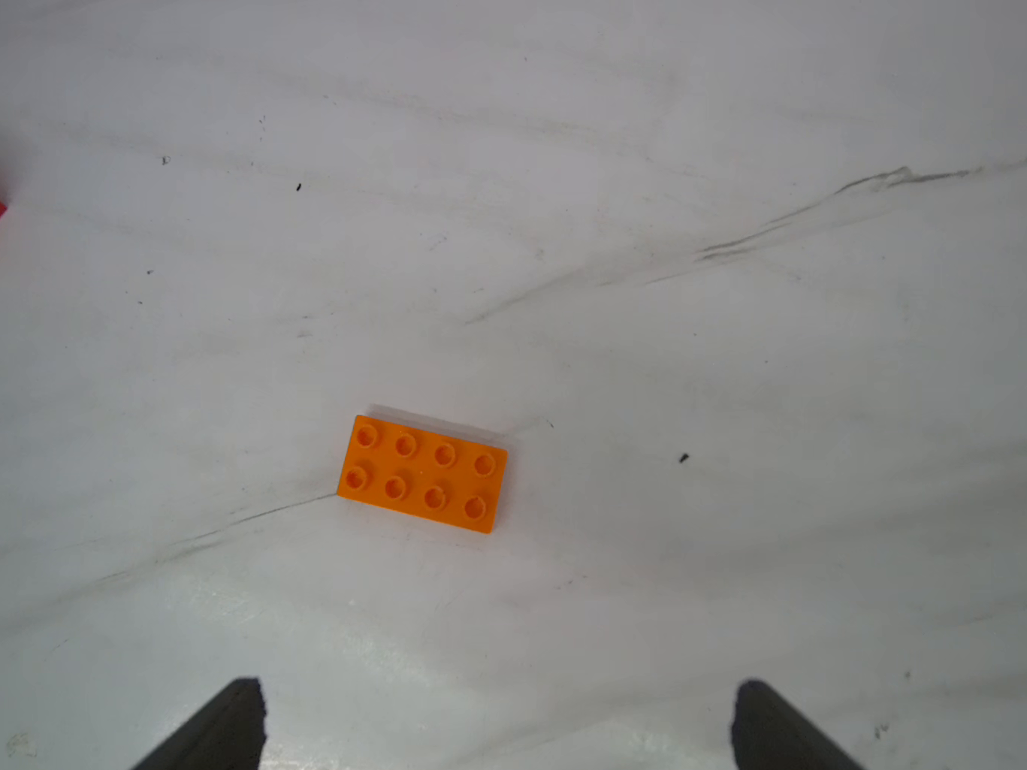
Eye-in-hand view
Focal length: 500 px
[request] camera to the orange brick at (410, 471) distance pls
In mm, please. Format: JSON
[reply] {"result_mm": 202}
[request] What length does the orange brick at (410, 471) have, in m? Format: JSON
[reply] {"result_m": 0.063}
